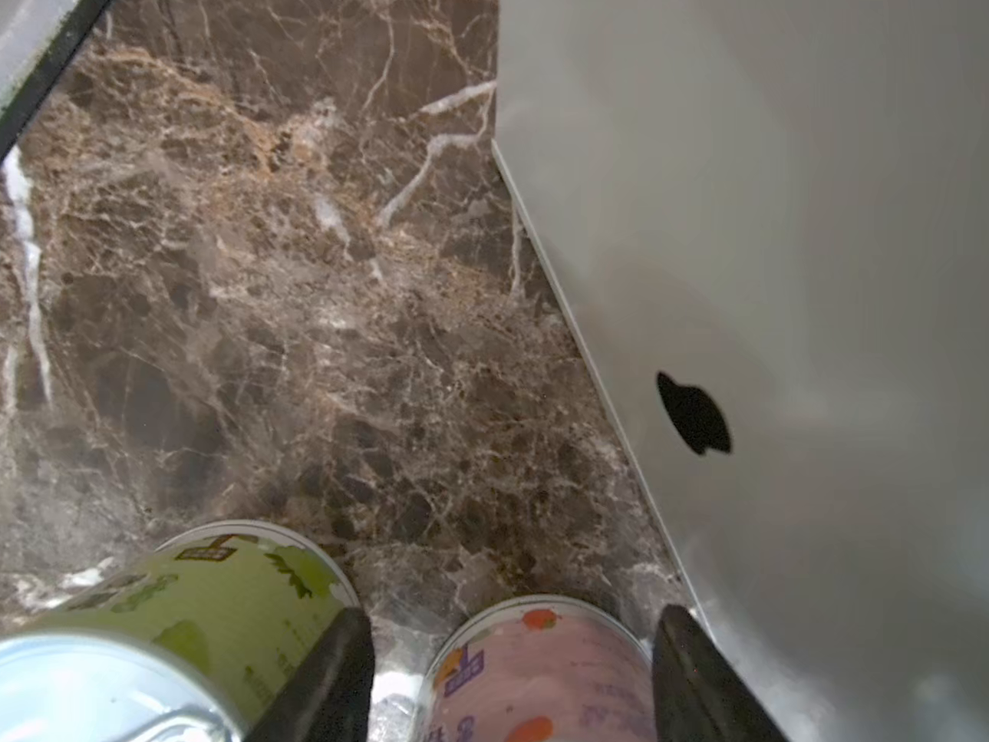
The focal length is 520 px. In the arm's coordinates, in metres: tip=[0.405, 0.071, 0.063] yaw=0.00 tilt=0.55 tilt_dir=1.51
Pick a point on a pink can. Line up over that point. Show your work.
Pink can: pixel (536, 690)
Going straight down, the gripper lands at: (495, 552)
Offset right in the image ~ 0.007 m
Offset up in the image ~ -0.012 m
Image right, in the arm's axes = (cos(yaw), sin(yaw)) = (cos(0.00), sin(0.00)) = (1.000, 0.000)
Image up, in the arm's axes = (-sin(yaw), cos(yaw)) = (0.000, 1.000)
Move = offset right * image right + offset up * image up = 0.007 * (1.000, 0.000) + (-0.012) * (0.000, 1.000) = (0.007, -0.012) m
New position = tip + move = (0.405, 0.071) + (0.007, -0.012) = (0.412, 0.059) m
Distance to move = sqrt(0.007**2 + (-0.012)**2) = 0.014 m
Lined up before the move (within 0.02 m)? 0.014 < 0.02, so yes
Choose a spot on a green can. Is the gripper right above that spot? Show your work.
Green can: pixel (193, 605)
Going straight down, the gripper lands at: (495, 552)
Offset right in the image ~ -0.060 m
Offset up in the image ~ 0.004 m
Image right, in the arm's axes = (cos(yaw), sin(yaw)) = (cos(0.00), sin(0.00)) = (1.000, 0.000)
Image up, in the arm's axes = (-sin(yaw), cos(yaw)) = (0.000, 1.000)
Move = offset right * image right + offset up * image up = -0.060 * (1.000, 0.000) + 0.004 * (0.000, 1.000) = (-0.060, 0.004) m
New position = tip + move = (0.405, 0.071) + (-0.060, 0.004) = (0.345, 0.075) m
Distance to move = sqrt((-0.060)**2 + 0.004**2) = 0.060 m
Lined up (within 0.02 m)? 0.060 >= 0.02, so no
